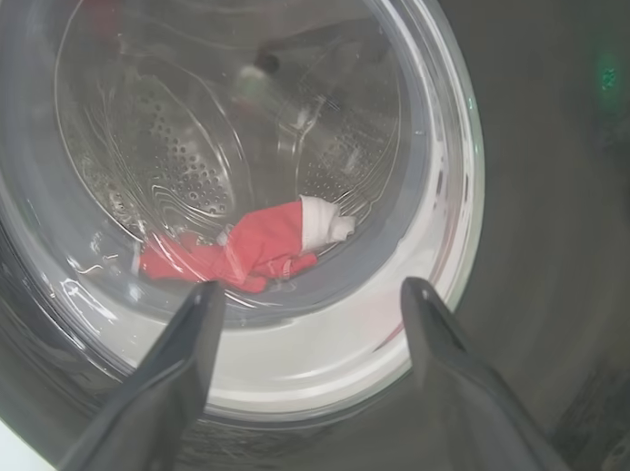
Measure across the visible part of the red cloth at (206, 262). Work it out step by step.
True size: about 14.2 cm
Endpoints: (151, 276), (301, 240)
Apparent size = sqrt((301 - 151)^2 + (276 - 240)^2) = 154 px
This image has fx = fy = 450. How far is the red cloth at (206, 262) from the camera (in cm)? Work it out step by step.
Depth = focal length * true size / apparent size = 450 * 14.2 / 154 = 41.5 cm
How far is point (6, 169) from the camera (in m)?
0.31
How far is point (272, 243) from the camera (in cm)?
42.7
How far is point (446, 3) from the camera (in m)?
0.26
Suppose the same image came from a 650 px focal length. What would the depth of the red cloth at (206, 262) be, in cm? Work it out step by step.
Depth = focal length * true size / apparent size = 650 * 14.2 / 154 = 59.9 cm
